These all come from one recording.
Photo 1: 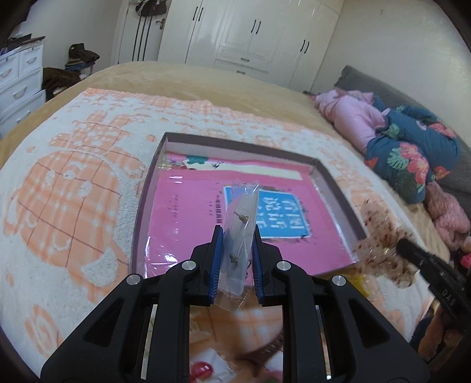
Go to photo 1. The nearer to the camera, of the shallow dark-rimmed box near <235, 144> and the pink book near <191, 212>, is the pink book.
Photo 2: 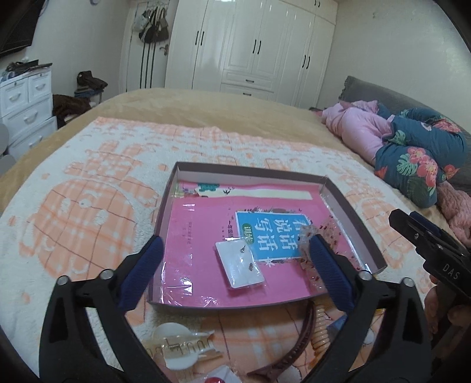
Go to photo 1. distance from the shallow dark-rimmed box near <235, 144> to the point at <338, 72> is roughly 104.8 in
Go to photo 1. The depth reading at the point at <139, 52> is 79.2 in.
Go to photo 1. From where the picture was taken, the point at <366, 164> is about 24.0 in away.
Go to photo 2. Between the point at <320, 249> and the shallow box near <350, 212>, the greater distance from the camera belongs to the shallow box near <350, 212>.
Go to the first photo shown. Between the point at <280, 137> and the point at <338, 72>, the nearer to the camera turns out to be the point at <280, 137>.
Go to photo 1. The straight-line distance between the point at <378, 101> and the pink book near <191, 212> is 68.2 in.
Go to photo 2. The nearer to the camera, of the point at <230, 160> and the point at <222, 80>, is the point at <230, 160>.
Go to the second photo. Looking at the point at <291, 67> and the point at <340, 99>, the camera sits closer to the point at <340, 99>.
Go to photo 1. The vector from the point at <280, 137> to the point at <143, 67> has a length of 40.0 in.
